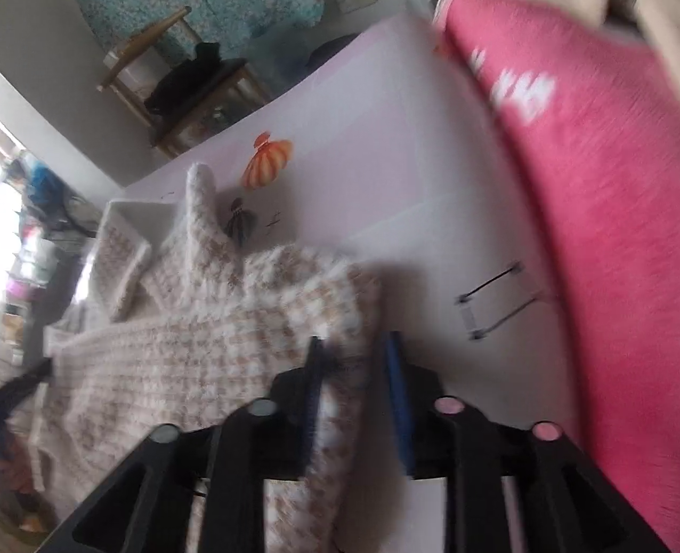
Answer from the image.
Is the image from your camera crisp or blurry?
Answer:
The image is rather blurry, with soft edges throughout.
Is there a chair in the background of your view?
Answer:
Yes, there is a wooden chair in the background at the upper left.
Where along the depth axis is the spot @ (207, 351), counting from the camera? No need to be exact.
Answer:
approximately 15 centimeters
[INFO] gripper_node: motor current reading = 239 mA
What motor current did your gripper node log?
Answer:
The gripper node logged a motor current of 239 mA.
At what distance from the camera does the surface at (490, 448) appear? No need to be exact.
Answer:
approximately 6 centimeters
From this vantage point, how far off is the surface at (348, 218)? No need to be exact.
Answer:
approximately 17 centimeters
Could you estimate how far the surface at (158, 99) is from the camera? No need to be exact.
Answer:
approximately 83 centimeters
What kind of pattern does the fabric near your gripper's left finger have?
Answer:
A small beige-and-white check
